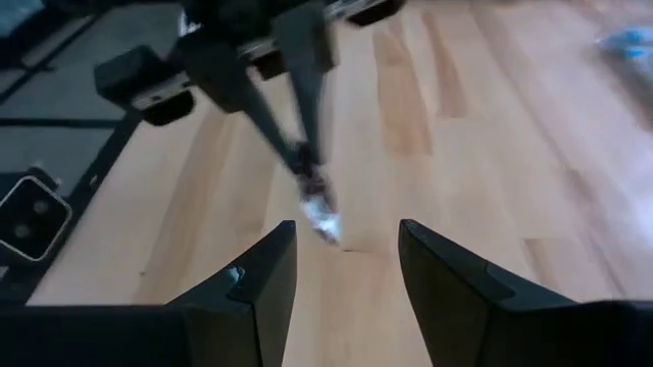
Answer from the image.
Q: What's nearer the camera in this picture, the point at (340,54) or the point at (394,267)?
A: point at (394,267)
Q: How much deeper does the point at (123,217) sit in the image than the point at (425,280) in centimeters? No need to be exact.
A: 16
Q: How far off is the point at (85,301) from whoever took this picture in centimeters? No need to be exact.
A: 20
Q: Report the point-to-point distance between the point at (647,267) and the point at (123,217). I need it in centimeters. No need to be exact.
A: 36
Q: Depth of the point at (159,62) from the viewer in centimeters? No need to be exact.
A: 19
